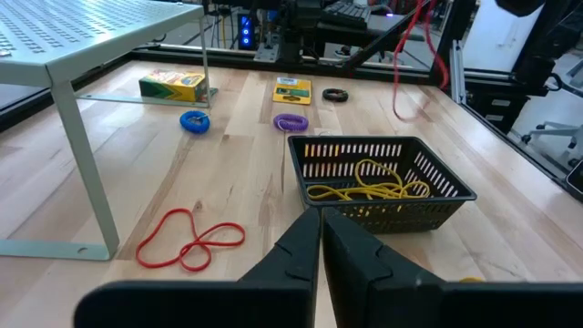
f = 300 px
Input: Would advancing the gripper 18 centimetres along its pointing direction carry the fingertips beyond the point level with the black slotted basket at pixel <326, 156>?
Output: No
Input: Is the purple coil at a distance of more than 70 centimetres from the gripper's fingertips, in a straight line?
Output: No
Input: Based on the image, should the gripper go left or right to approach the black slotted basket at pixel <326, 156>?
Output: Right
